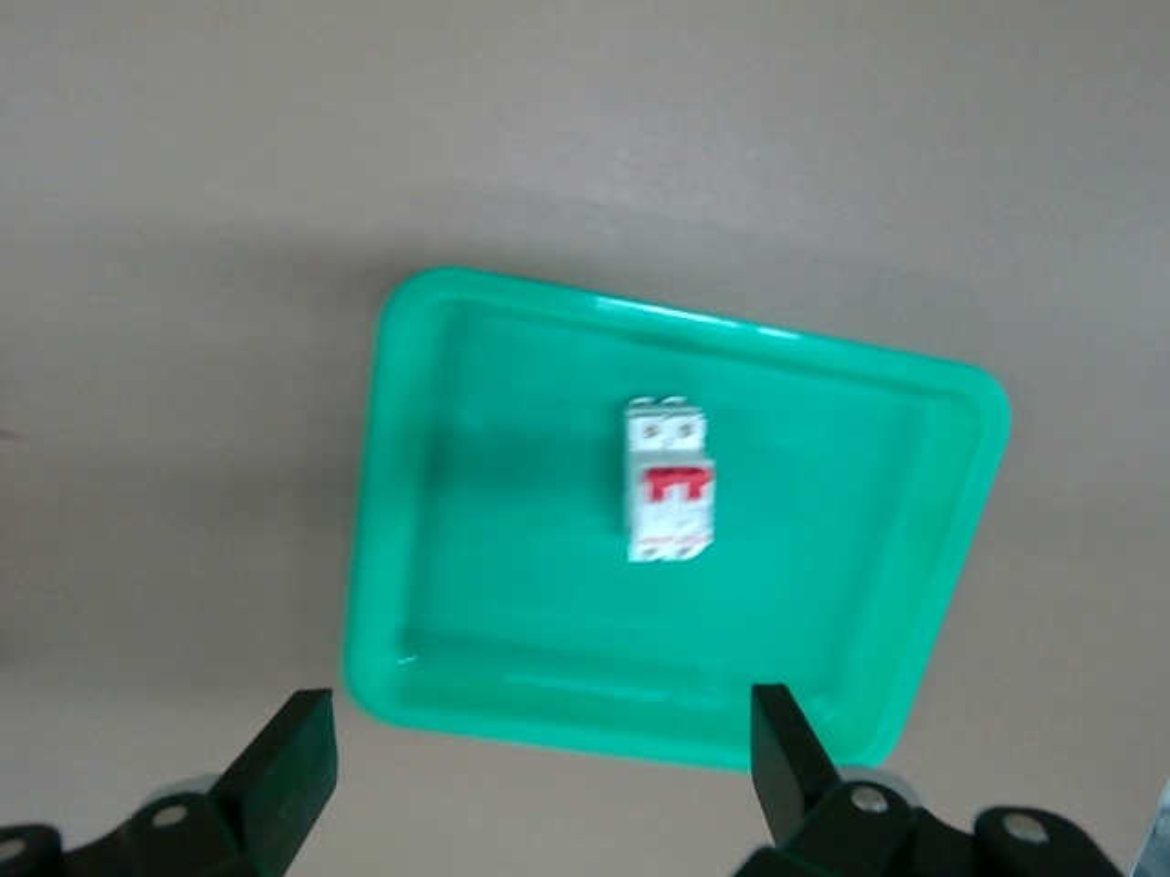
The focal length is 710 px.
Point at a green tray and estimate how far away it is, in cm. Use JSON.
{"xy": [505, 622], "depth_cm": 42.3}
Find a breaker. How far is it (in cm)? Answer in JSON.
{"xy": [668, 464], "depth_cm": 33.0}
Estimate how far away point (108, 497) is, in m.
0.392
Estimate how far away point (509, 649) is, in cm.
42.8
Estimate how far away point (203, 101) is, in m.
0.339
